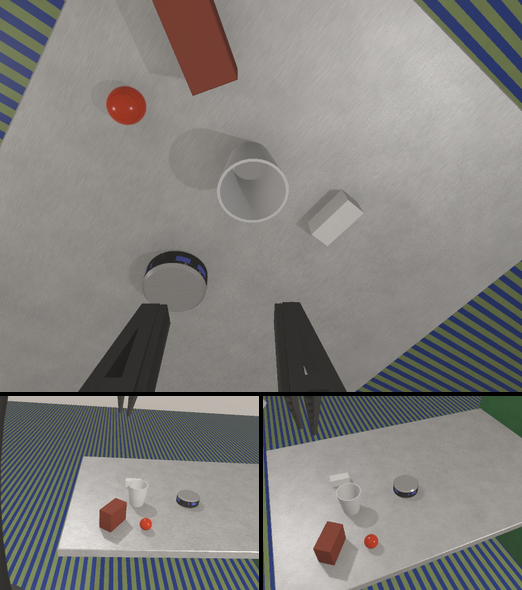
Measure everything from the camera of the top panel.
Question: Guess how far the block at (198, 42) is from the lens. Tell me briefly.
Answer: Roughly 311 millimeters.

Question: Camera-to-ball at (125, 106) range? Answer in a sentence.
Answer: It's 362 millimeters away.

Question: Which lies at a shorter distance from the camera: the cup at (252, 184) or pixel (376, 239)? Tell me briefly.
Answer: The cup at (252, 184), by the look of it.

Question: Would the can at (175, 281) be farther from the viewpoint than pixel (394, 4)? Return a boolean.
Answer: true

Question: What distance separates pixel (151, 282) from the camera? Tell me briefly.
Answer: Maybe 473 millimeters.

